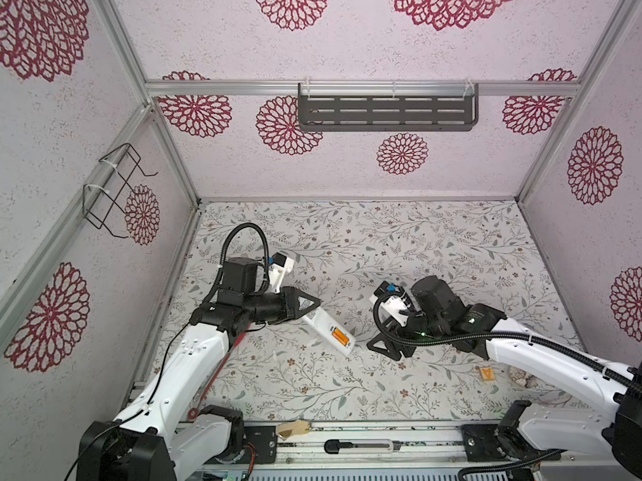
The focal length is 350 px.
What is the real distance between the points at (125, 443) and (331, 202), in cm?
91.6
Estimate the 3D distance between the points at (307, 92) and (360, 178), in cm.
37.5
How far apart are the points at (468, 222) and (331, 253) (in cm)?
48.1
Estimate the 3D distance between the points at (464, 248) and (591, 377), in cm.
67.0
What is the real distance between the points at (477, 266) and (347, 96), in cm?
63.2
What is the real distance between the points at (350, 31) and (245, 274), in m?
0.641
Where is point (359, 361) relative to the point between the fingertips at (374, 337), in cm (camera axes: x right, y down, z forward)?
-3.1, 9.1, 9.6
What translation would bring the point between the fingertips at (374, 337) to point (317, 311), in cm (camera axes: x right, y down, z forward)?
-12.8, -6.2, -1.3
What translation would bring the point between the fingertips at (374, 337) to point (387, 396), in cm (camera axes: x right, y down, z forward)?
3.5, 15.4, 4.4
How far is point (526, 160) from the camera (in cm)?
116.0
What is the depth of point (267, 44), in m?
0.873
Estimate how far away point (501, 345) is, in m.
0.538
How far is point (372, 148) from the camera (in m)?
1.126
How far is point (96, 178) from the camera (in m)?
0.766
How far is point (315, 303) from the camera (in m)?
0.770
